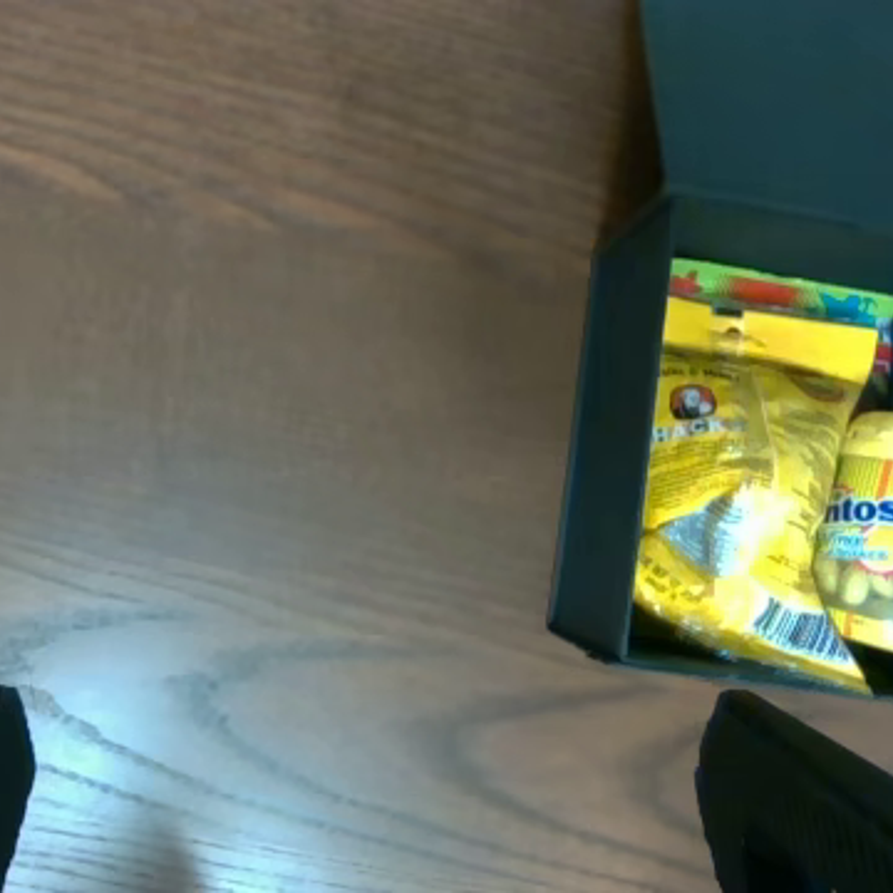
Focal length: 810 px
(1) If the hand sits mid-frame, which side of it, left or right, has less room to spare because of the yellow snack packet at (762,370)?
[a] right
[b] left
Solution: a
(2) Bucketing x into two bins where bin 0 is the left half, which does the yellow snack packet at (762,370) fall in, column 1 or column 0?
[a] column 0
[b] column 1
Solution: b
